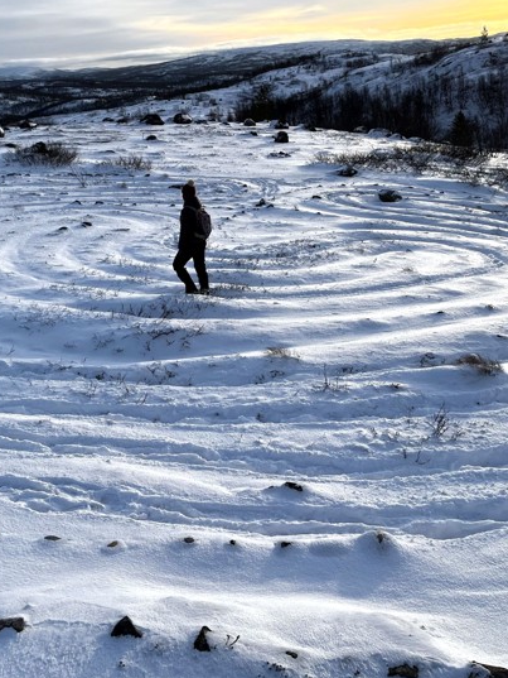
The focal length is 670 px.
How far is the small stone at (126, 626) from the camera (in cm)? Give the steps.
Endpoints: (110, 632), (142, 632)
Real size: about 17.8 cm
Apparent size = 142 - 110 = 32 px
Distance = focal length * real size / apparent size = 670 * 17.8 / 32 = 372.7 cm
